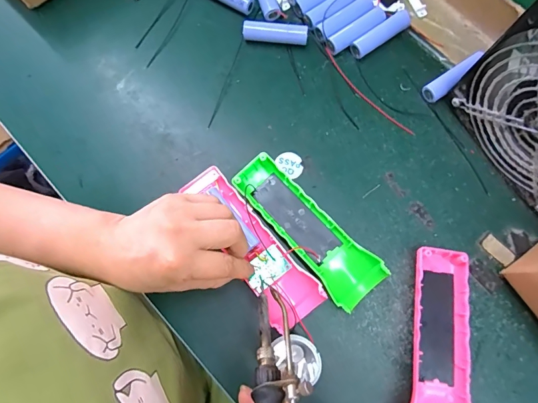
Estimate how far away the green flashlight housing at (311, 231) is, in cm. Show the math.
Endpoints: (245, 166), (369, 292)
Actual size ≈ 15.9 cm
Size in the image = sqrt((369 - 245)^2 + (292 - 166)^2) = 177 px
Focal length ≈ 370 px
Distance = focal length * actual size / size in the image = 370 * 15.9 / 177 = 33.2 cm
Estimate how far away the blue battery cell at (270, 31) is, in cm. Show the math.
Endpoints: (242, 29), (308, 35)
Actual size ≈ 6.7 cm
Size in the image = sqrt((308 - 242)^2 + (35 - 29)^2) = 66 px
Distance = focal length * actual size / size in the image = 370 * 6.7 / 66 = 37.6 cm
